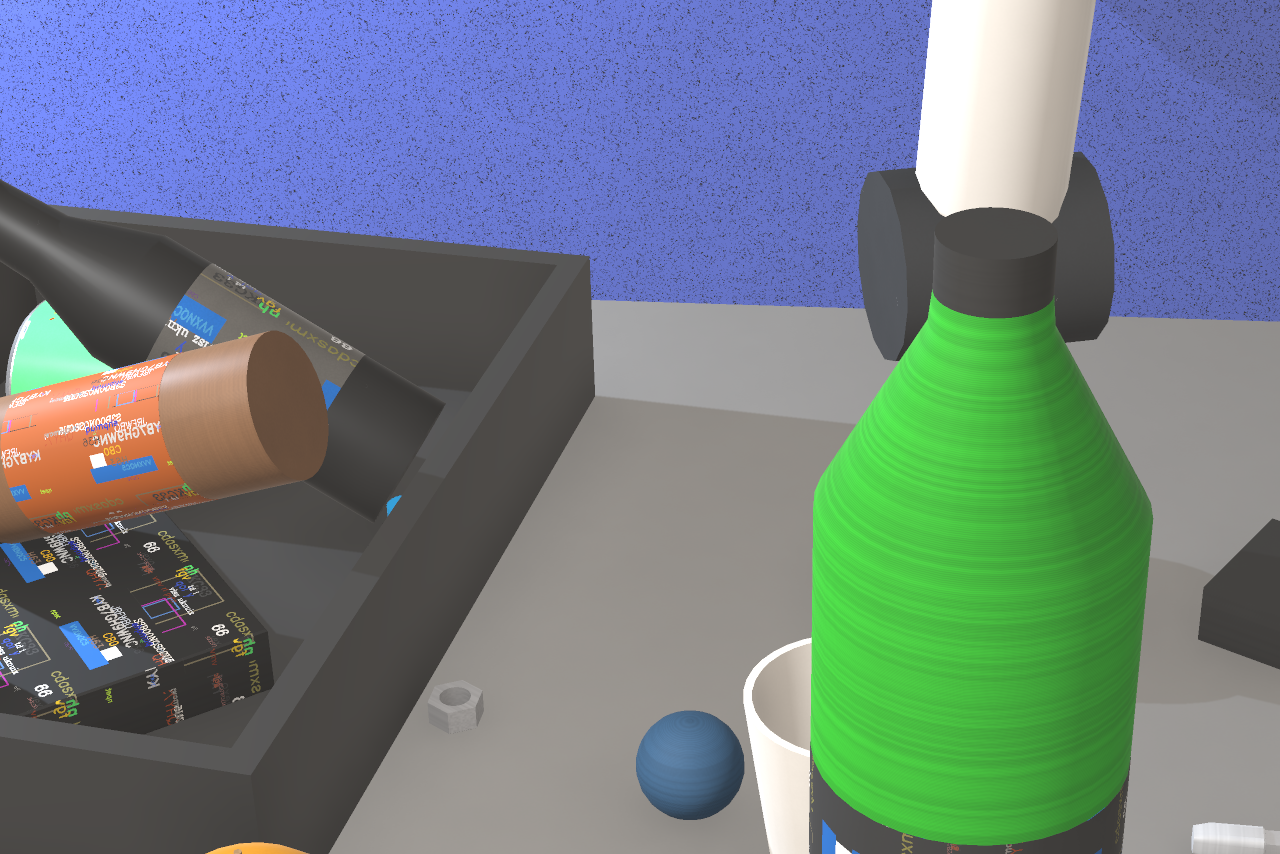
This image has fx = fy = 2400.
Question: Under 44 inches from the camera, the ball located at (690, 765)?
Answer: Yes.

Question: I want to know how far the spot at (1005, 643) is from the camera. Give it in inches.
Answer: It's 23.5 inches away.

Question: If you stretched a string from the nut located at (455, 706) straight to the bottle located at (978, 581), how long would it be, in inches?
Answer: Just about 14.9 inches.

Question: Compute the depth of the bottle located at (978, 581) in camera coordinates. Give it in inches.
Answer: Around 23.3 inches.

